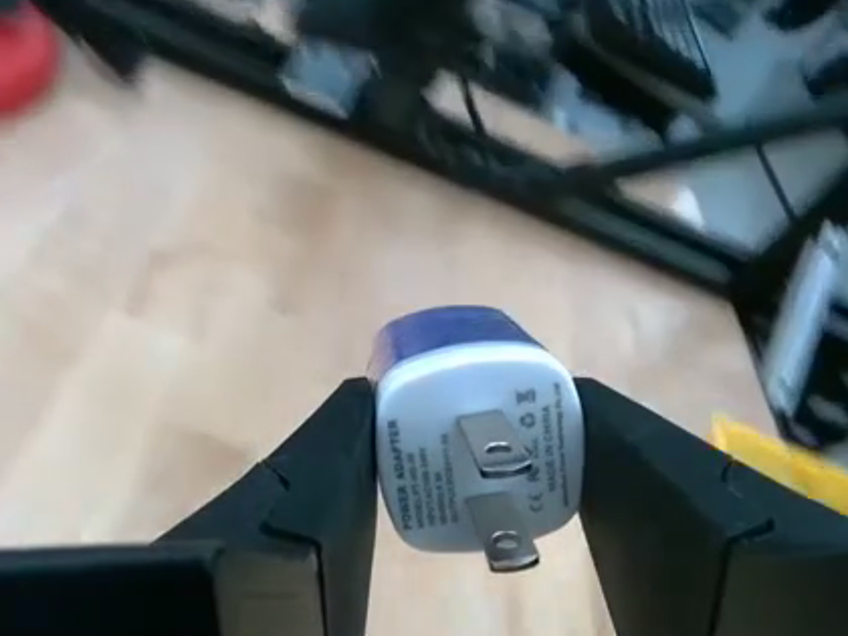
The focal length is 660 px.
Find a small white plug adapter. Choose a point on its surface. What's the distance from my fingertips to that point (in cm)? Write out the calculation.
Where the fingertips would meet: pixel (470, 401), depth: about 11.0 cm
Small white plug adapter: pixel (475, 441), depth: about 8.6 cm
Forward = object depth - fingertip depth = 8.6 - 11.0 = -2.4 cm
Right of the fingertips: about -0.1 cm
Down from the fingertips: about 0.1 cm
Straight-line distance = sqrt(forward^2 + right^2 + down^2) = sqrt((-2.4)^2 + (-0.1)^2 + 0.1^2) = 2.4 cm
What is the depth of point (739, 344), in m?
0.553
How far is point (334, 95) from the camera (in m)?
0.503
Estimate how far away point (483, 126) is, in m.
0.539
